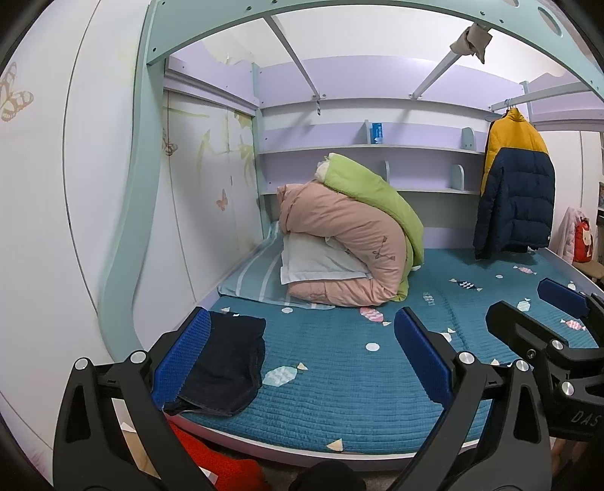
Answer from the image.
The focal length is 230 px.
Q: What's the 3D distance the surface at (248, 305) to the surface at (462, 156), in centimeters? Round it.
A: 143
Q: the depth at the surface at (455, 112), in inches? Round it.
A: 41
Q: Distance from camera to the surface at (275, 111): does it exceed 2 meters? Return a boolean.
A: False
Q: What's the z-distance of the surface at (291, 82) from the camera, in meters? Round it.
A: 1.17
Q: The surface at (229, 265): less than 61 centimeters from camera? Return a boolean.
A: False
